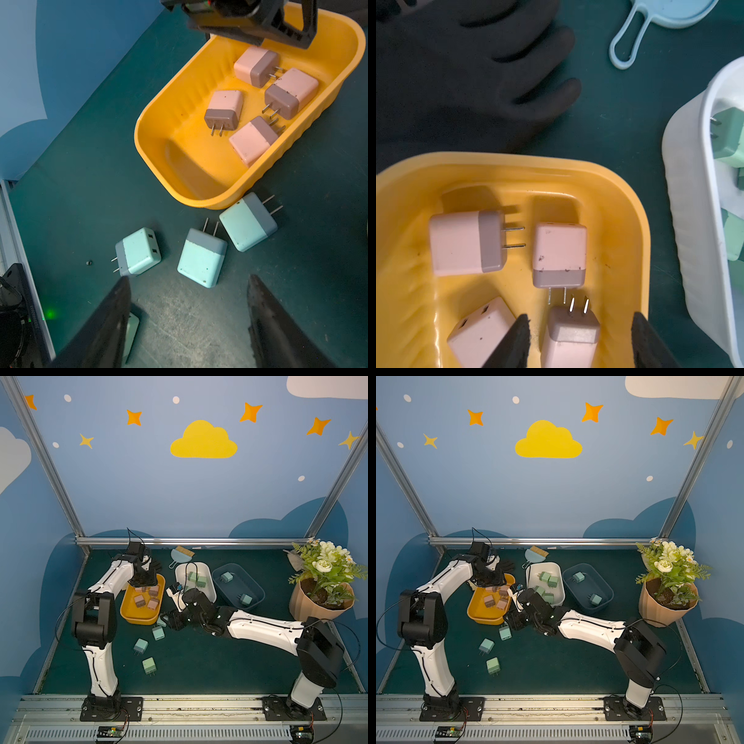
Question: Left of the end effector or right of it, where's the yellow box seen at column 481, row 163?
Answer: left

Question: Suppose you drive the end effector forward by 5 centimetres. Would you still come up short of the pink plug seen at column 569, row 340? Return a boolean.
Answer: False

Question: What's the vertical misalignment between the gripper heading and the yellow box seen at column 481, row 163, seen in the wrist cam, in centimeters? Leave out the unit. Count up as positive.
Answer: 5.3

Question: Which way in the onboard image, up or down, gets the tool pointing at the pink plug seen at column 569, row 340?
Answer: down

